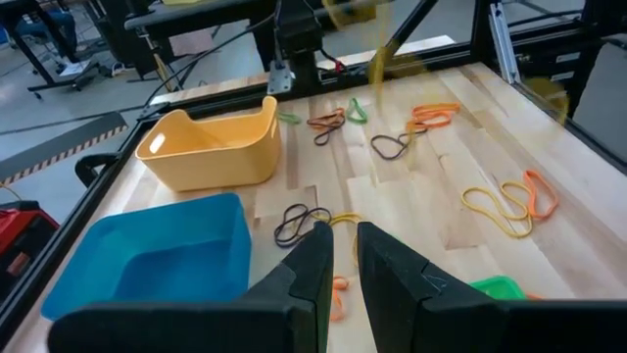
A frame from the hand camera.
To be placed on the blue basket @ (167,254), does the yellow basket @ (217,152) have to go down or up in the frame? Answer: down
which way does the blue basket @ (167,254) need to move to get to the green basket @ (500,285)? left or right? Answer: right
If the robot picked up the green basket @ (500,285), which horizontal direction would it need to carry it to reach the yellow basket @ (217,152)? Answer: left
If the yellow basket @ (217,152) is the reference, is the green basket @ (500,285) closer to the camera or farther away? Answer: closer
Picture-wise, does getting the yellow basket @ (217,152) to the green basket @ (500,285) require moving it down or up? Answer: down
